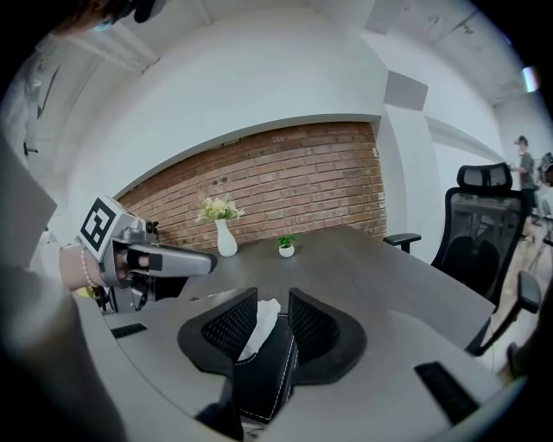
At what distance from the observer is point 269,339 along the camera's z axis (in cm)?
11.8

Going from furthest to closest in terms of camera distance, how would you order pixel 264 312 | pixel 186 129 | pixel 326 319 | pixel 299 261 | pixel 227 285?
1. pixel 186 129
2. pixel 299 261
3. pixel 227 285
4. pixel 264 312
5. pixel 326 319

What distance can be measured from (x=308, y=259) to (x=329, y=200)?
0.47 m

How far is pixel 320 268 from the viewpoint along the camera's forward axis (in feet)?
1.31

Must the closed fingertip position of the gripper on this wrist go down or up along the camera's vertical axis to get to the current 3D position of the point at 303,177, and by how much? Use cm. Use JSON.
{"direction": "up", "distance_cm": 33.7}

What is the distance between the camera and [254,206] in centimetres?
80.8

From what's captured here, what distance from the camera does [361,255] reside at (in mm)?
406

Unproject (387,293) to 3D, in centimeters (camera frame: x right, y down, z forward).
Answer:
(25.4, 15.7, 21.9)

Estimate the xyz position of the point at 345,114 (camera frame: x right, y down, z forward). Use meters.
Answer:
(0.400, -0.628, 0.561)

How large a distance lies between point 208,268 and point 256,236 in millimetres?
690

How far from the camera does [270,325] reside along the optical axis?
0.425 ft

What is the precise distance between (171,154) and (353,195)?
3.925 ft

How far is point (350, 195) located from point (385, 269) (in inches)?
23.09

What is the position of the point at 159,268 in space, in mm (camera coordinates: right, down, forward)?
(-139, 54, 121)

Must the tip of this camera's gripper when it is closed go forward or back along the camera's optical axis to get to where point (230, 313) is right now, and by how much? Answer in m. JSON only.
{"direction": "back", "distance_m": 0.039}

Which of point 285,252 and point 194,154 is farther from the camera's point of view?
point 194,154

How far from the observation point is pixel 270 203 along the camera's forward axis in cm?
79.9

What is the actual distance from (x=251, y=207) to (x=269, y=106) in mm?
603

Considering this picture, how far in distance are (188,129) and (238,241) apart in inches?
31.00

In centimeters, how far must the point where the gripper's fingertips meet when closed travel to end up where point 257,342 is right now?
8.6

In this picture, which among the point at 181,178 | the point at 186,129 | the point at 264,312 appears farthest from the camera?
the point at 181,178

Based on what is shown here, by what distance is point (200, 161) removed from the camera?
2.518 feet

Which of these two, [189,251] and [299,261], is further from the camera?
[299,261]

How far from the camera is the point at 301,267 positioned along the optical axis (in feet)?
1.41

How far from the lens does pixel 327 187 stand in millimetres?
762

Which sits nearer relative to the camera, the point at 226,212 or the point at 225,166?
the point at 226,212

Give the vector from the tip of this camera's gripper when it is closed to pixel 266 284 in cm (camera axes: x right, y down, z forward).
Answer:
(-1.9, 13.0, 26.5)
